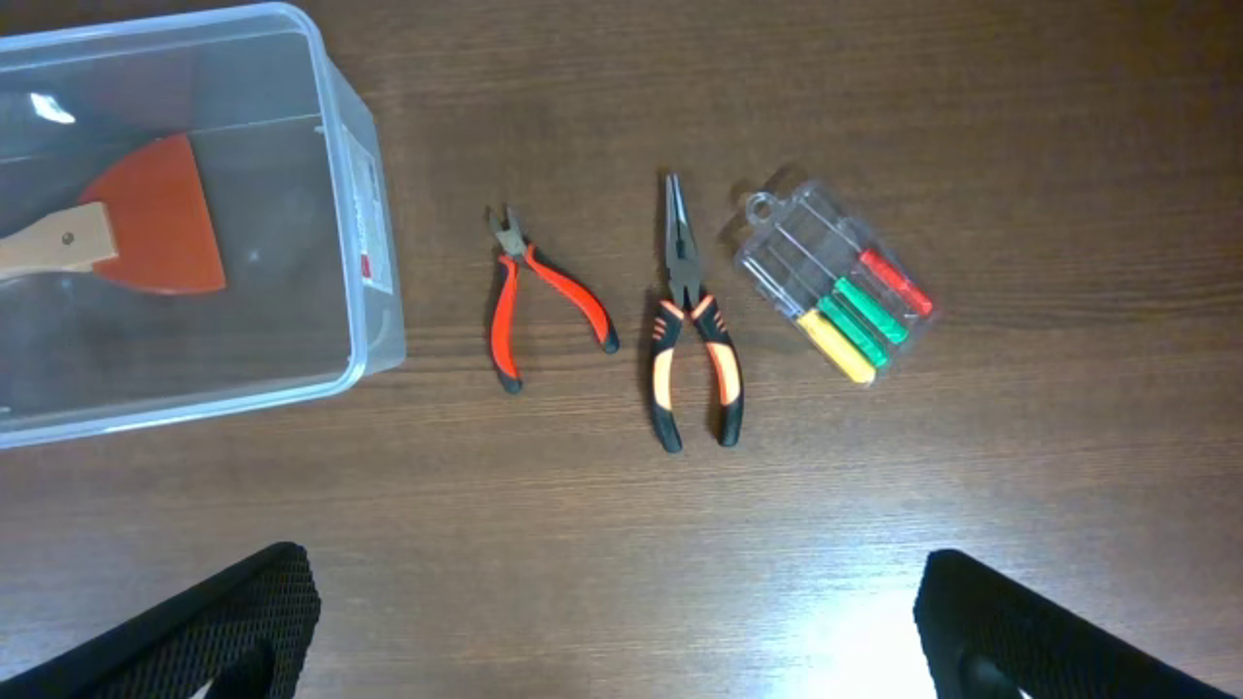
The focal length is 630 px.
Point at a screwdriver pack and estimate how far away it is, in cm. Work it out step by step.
Pixel: (826, 272)
Endpoints: (751, 196), (904, 350)
Size in pixels = sqrt((904 - 751)^2 + (350 - 196)^2) = 217 px
Actual size: about 13.5 cm
Distance from the camera = focal length * actual size / size in pixels = 630 * 13.5 / 217 = 39.2 cm
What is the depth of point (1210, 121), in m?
0.396
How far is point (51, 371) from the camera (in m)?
0.391
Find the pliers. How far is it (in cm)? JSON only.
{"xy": [692, 301], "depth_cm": 38.3}
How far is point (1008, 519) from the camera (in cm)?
39.4
